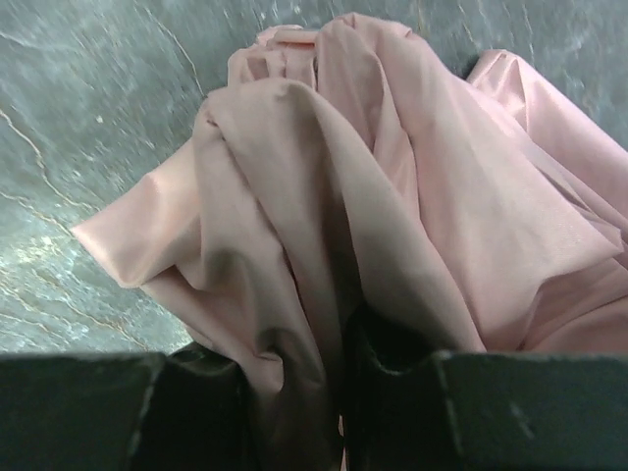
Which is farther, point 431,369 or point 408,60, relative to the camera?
point 408,60

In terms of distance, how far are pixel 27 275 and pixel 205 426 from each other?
0.104 metres

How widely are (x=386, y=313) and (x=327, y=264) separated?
0.050 ft

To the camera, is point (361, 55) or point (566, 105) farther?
point (566, 105)

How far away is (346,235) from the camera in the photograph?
7.6 centimetres

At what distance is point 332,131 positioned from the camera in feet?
0.237

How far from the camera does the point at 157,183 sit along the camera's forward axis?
74mm

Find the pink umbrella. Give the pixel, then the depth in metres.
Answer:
[392,196], 0.070 metres

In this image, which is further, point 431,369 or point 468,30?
point 468,30

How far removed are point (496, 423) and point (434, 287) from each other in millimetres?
40

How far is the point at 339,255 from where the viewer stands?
0.256 feet

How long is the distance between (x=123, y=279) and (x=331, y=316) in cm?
4.1

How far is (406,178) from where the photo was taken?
79 mm

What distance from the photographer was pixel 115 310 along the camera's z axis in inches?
5.37

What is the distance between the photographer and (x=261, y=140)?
7.0 centimetres

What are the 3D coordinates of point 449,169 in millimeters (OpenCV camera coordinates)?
(28, -14, 79)

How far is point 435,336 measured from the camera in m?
0.071

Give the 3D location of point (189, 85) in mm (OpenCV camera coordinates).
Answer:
(-38, -47, 118)
